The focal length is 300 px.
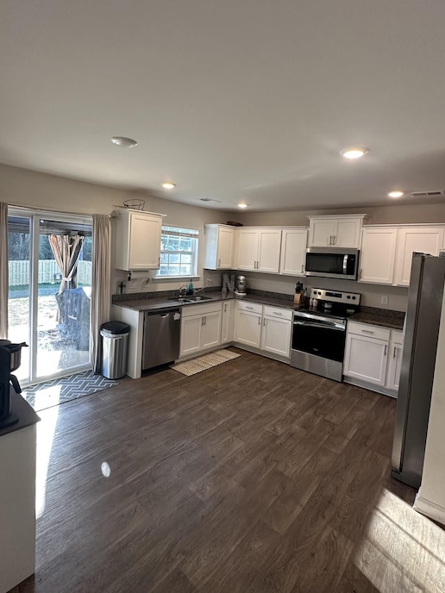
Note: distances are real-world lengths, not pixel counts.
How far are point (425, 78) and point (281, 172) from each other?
163 cm

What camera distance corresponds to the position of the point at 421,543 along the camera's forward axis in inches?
79.5

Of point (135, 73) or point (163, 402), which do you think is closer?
point (135, 73)

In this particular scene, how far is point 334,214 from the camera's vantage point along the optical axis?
479 centimetres

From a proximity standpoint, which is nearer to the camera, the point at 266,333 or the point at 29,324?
the point at 29,324

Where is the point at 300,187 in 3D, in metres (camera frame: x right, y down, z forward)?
(0.90, -1.27, 3.34)

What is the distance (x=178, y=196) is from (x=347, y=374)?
3494 millimetres

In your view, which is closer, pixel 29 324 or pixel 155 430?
pixel 155 430

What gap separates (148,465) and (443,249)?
3923 millimetres

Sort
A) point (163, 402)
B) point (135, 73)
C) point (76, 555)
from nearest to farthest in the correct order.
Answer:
point (135, 73) → point (76, 555) → point (163, 402)

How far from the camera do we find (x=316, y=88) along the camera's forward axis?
131cm

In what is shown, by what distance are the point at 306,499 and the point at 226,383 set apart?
1.85 meters

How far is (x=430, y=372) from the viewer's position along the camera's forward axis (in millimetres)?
2338

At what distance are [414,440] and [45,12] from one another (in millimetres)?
3340

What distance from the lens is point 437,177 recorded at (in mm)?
2613

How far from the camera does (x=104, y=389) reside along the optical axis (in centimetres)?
371

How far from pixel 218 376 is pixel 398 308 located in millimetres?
2704

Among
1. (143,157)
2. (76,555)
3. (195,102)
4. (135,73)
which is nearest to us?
(135,73)

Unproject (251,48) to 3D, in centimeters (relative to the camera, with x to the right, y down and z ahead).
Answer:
(11, -96, 107)

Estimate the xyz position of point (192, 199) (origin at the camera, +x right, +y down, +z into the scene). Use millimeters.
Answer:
(-467, -1533, 4522)

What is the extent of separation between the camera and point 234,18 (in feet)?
3.05

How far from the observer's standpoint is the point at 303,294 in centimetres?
503

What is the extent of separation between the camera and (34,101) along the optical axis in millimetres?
1548
